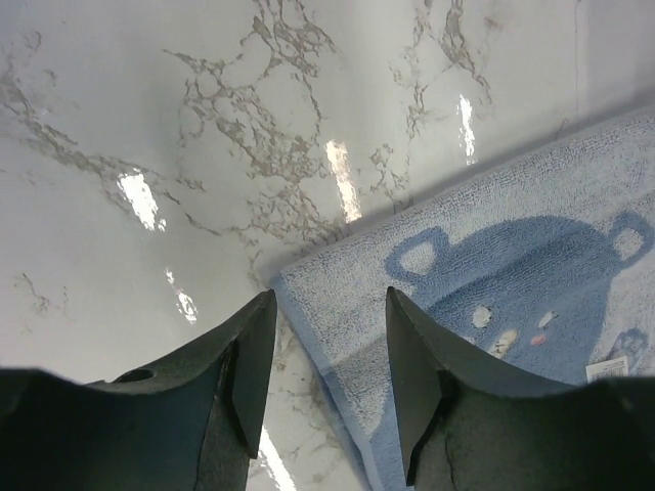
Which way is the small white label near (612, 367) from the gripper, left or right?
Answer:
right
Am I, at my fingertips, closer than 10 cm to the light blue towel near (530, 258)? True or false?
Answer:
False
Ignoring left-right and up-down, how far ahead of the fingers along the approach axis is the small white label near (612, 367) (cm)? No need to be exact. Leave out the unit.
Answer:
4
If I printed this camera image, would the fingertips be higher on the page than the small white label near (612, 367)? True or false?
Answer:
True
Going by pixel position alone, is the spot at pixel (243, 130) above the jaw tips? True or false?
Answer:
True
